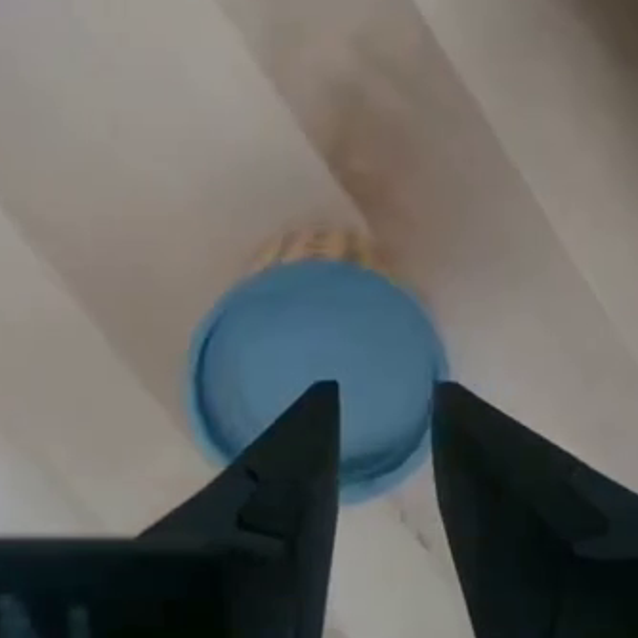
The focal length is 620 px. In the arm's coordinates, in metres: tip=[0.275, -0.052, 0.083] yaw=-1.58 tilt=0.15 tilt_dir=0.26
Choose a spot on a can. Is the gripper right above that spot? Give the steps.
Can: pixel (318, 319)
Where the gripper would land: (385, 331)
Offset right in the picture ≈ -0.016 m
Offset up in the picture ≈ 0.003 m
Picture right, in the arm's axes = (cos(yaw), sin(yaw)) = (cos(-1.58), sin(-1.58)) = (-0.009, -1.000)
Picture up, in the arm's axes = (-sin(yaw), cos(yaw)) = (1.000, -0.009)
Move = offset right × picture right + offset up × picture up = -0.016 × (-0.009, -1.000) + 0.003 × (1.000, -0.009) = (0.003, 0.016) m
New position = tip + move = (0.275, -0.052) + (0.003, 0.016) = (0.278, -0.036) m
Distance to move = √(0.003² + 0.016²) = 0.016 m
Lined up (within 0.02 m)? 0.016 < 0.02, so yes
